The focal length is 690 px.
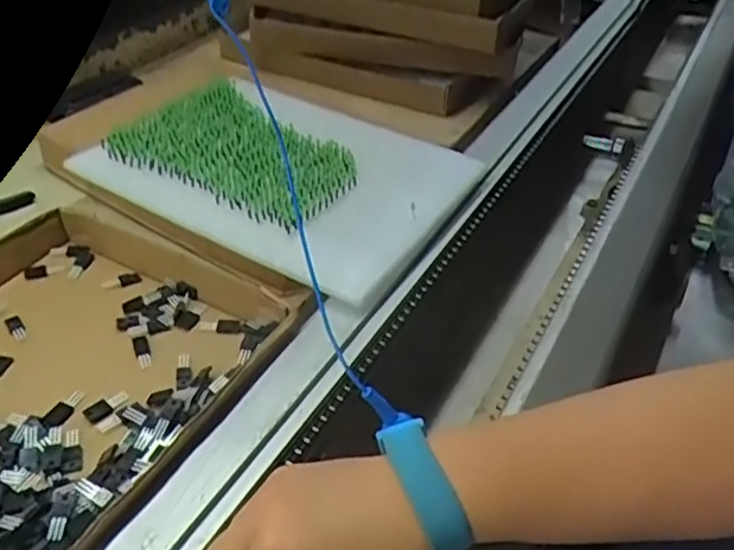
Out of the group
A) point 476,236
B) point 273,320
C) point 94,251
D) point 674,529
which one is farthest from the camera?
point 476,236

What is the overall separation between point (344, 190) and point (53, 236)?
0.239 metres

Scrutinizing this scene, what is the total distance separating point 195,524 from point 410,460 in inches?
5.10

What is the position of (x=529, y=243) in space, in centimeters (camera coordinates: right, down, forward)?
(25.1, -4.9, 106.5)

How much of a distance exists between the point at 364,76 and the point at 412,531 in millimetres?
576

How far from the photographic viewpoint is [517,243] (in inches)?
42.29

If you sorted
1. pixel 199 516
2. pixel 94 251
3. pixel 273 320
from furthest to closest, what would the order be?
pixel 94 251
pixel 273 320
pixel 199 516

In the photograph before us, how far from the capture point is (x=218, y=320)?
0.497 meters

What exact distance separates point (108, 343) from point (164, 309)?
0.146 feet

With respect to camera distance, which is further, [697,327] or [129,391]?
[697,327]

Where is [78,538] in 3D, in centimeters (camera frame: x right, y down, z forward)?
(-14.7, 13.5, 35.3)

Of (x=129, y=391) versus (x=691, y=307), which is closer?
(x=129, y=391)

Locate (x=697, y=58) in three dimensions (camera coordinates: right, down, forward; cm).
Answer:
(28.9, -18.9, 60.3)

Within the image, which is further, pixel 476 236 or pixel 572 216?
pixel 476 236

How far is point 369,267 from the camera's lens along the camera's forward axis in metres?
0.496

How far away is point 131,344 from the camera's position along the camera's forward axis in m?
0.475

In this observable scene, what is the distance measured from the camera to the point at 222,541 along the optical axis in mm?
293

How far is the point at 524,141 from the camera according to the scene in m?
0.929

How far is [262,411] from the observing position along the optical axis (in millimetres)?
414

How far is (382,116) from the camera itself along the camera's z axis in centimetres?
79.6

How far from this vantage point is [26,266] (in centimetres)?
53.6

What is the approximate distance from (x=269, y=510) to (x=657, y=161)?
0.459 m

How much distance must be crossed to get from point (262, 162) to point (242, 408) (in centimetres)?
24.2
